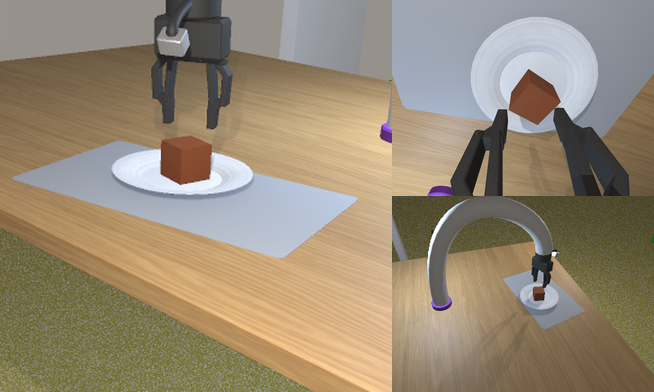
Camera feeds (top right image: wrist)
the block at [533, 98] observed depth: 163 mm
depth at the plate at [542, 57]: 184 mm
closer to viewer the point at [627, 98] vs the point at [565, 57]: the point at [565, 57]
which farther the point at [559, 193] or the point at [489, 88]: the point at [559, 193]
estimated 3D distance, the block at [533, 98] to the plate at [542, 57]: 65 mm
